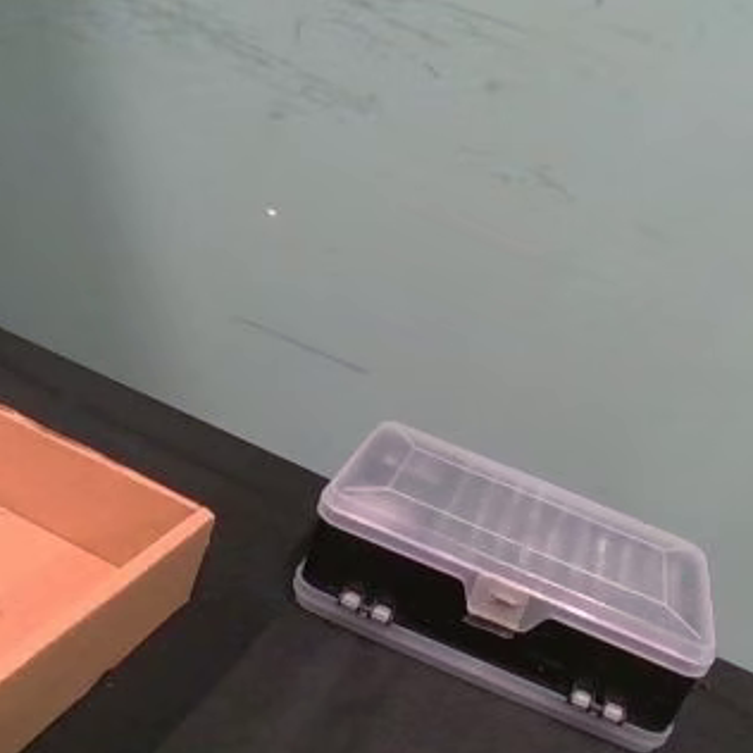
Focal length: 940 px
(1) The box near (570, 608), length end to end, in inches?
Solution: 6.0 inches
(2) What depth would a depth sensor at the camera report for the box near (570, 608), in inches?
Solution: 13.5 inches
